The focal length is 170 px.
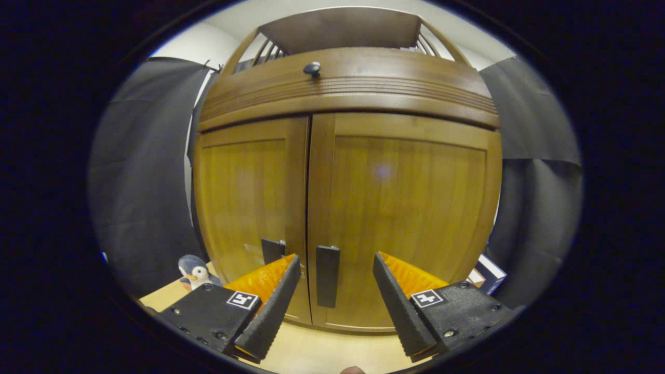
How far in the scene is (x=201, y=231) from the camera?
274mm

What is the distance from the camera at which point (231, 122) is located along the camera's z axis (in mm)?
216

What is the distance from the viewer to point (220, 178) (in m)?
0.24

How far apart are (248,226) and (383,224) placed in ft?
0.67

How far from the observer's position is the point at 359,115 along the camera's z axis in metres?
0.18

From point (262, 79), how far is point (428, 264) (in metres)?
0.42

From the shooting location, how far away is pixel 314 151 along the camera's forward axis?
0.20 m

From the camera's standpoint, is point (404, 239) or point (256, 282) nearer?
point (256, 282)

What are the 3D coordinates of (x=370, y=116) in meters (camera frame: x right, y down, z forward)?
(0.043, -0.101, 0.178)

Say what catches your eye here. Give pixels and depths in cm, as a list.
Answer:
- shoe cabinet (343,171): 19.6 cm

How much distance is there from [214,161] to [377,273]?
0.31 meters

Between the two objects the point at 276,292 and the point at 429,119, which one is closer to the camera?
the point at 276,292

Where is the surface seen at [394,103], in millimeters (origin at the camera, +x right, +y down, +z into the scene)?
(73, -120, 166)

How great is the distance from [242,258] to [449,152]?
389 mm

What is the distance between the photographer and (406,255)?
7.69 inches

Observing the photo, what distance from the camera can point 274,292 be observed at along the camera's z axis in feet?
0.27

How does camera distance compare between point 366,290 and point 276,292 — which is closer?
point 276,292

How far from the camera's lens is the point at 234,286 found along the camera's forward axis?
8.1 cm
